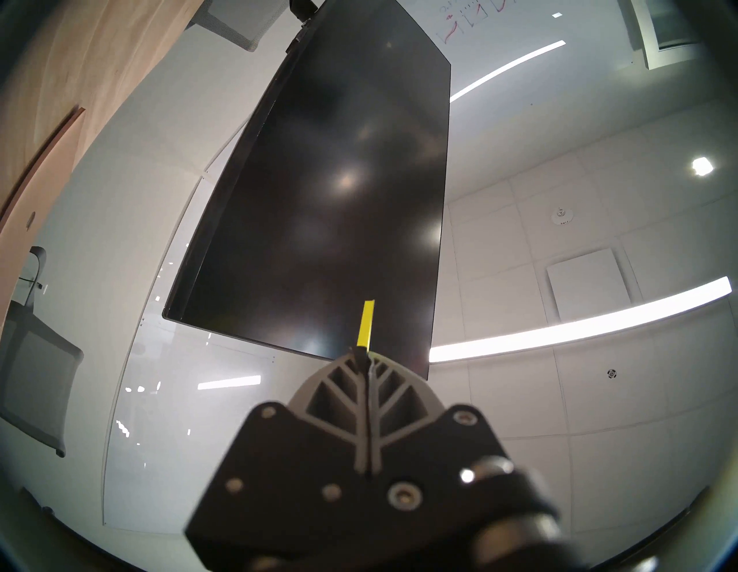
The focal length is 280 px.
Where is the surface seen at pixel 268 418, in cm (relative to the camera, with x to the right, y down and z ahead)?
(-2.6, 3.8, 7.2)

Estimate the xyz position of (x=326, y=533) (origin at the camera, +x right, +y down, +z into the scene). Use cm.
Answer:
(-0.6, 4.2, 4.0)

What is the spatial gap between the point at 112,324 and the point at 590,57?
3.735 meters

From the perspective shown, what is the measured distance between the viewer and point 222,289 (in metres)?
0.241

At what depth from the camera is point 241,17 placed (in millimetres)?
836

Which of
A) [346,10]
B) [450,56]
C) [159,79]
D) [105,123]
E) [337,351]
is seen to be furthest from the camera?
[159,79]

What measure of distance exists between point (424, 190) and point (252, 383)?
2.461m

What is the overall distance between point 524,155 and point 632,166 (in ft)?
2.810

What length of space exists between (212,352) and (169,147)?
1.844 meters

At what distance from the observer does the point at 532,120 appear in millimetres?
1927

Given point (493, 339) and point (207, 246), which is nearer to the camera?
point (207, 246)

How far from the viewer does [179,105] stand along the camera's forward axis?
76.60 inches

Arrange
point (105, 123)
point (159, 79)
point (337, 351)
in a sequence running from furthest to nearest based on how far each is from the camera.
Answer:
point (159, 79)
point (105, 123)
point (337, 351)

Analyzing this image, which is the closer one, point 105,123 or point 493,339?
point 105,123

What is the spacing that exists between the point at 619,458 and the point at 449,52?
2.627 metres

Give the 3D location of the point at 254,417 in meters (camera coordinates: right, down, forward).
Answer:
(-0.030, 0.038, 0.072)

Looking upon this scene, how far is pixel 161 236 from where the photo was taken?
2098mm

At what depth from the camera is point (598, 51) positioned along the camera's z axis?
52.53 inches

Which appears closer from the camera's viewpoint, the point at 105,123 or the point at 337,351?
the point at 337,351

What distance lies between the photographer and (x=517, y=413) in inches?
65.71

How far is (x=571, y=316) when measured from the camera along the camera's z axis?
1.676 metres

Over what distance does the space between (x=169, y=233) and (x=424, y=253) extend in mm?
2407

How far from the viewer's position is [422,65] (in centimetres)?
57.4
